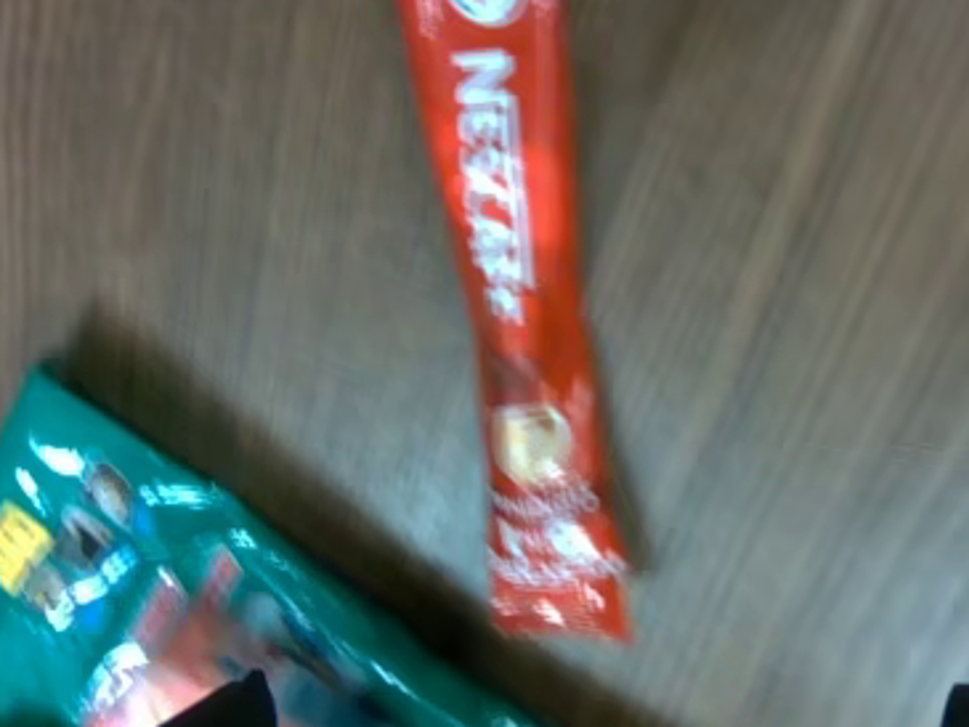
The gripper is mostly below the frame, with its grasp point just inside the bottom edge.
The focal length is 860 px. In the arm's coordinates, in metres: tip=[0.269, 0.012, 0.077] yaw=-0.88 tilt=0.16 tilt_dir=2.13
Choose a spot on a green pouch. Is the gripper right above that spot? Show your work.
Green pouch: at (91, 516)
Spot straight below the gripper: (677, 406)
Offset right in the picture ≈ -0.129 m
Offset up in the picture ≈ -0.029 m
Picture right, in the arm's axes = (cos(yaw), sin(yaw)) = (cos(-0.88), sin(-0.88)) = (0.637, -0.771)
Picture up, in the arm's axes = (-sin(yaw), cos(yaw)) = (0.771, 0.637)
Move = offset right × picture right + offset up × picture up = -0.129 × (0.637, -0.771) + (-0.029) × (0.771, 0.637) = (-0.105, 0.081) m
New position = tip + move = (0.269, 0.012) + (-0.105, 0.081) = (0.164, 0.093) m
Length of the move = √((-0.105)² + 0.081²) = 0.133 m
Lined up (within 0.02 m)? 0.133 ≥ 0.02, so no
